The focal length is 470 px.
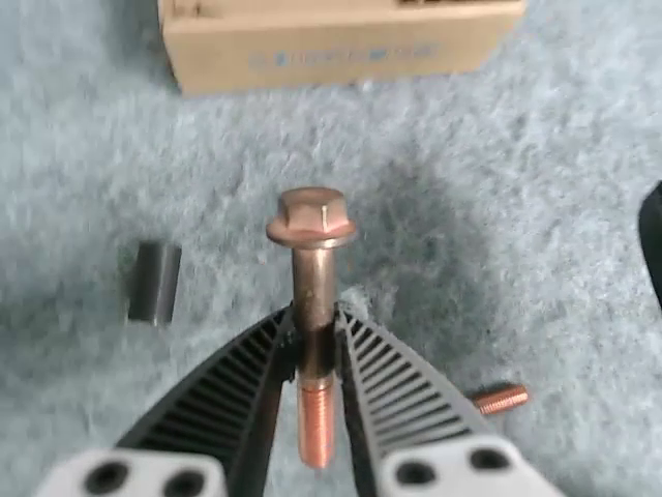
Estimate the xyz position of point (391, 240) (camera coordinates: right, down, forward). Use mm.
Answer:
(30, -5, 237)

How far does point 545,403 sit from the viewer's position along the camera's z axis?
8.91 inches

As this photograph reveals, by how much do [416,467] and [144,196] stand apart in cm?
19.7

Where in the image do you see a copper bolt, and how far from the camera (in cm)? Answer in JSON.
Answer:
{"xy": [312, 260], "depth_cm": 11.4}

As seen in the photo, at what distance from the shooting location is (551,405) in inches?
8.92

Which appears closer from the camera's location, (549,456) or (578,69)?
(549,456)

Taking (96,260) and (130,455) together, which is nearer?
(130,455)

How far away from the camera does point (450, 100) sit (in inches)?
10.05

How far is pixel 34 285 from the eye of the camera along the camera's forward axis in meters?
0.216

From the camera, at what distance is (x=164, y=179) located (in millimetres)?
232

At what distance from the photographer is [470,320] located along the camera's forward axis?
0.232m

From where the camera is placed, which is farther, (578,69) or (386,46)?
(578,69)

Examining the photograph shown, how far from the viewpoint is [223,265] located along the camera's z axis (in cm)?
22.6

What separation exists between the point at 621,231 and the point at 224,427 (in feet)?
0.791

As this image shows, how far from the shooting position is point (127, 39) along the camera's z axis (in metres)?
0.245

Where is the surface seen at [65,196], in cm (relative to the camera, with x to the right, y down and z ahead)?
(-12.8, -2.6, 22.6)

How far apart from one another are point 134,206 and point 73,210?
0.092 feet

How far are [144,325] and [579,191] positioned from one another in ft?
0.763

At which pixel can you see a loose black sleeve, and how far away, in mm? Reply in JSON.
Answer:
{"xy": [156, 283], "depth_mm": 220}
